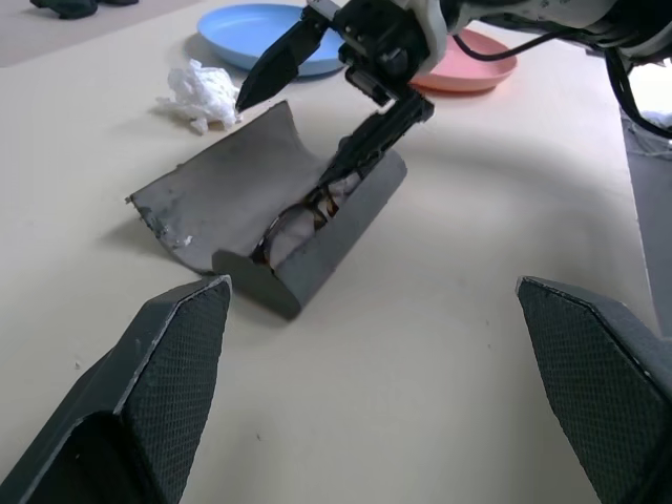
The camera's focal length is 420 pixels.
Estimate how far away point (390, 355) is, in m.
0.216
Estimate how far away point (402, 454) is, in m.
0.180
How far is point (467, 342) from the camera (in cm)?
22.8
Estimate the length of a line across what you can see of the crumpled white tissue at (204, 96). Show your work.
Real span ~ 5.4 cm
Endpoints: (189, 118), (223, 69)
Span in the image = sqrt((223 - 189)**2 + (118 - 69)**2) = 60 px
